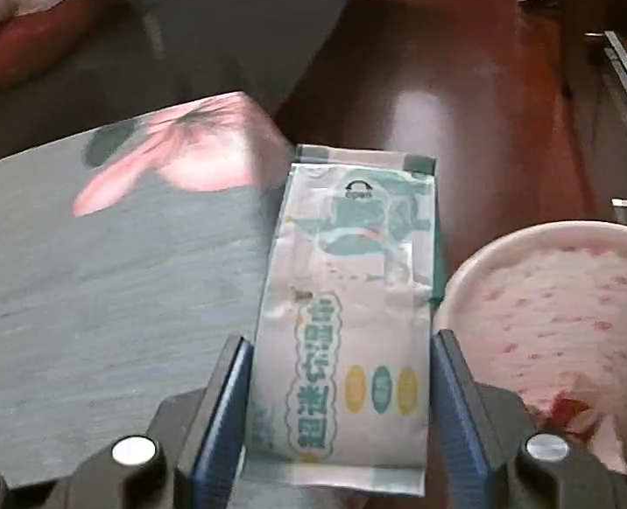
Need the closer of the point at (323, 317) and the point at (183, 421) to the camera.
point at (183, 421)
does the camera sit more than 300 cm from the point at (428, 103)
No
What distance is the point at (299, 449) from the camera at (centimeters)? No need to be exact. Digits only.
11
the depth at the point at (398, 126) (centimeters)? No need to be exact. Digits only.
137
